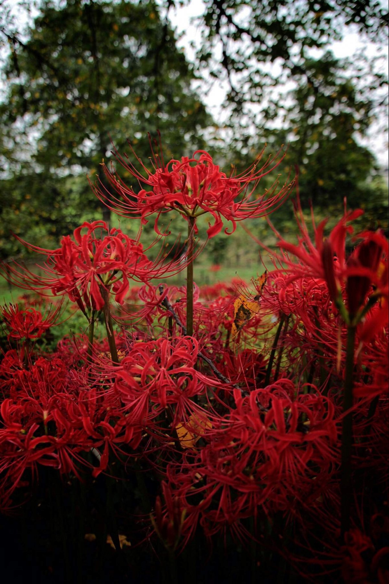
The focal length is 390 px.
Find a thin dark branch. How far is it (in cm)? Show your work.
Position in the image: (200, 353)
Endpoints: (159, 286), (243, 394)
Size in the image = √((243 - 159)² + (394 - 286)²) = 137 px
True size ≈ 12.3 cm
Depth = focal length · true size / size in the image = 390 · 12.3 / 137 = 35.0 cm
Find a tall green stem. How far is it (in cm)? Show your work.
Position in the image: (347, 434)
Endpoints: (342, 535), (351, 325)
Size in the image = √((351 - 342)² + (535 - 325)²) = 210 px
True size ≈ 14.7 cm
Depth = focal length · true size / size in the image = 390 · 14.7 / 210 = 27.3 cm
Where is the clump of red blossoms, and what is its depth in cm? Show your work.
Position in the image: (194, 190)
Endpoints: (95, 188), (288, 192)
Size in the image = √((288 - 95)² + (192 - 188)²) = 193 px
True size ≈ 18.9 cm
Depth = focal length · true size / size in the image = 390 · 18.9 / 193 = 38.2 cm
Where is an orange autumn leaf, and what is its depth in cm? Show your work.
Position in the image: (246, 307)
Endpoints: (231, 337), (266, 271)
Size in the image = √((266 - 231)² + (337 - 271)²) = 75 px
True size ≈ 8.6 cm
Depth = focal length · true size / size in the image = 390 · 8.6 / 75 = 44.7 cm
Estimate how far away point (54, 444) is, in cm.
30.7
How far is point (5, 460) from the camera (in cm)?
32.4
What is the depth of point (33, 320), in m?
0.456
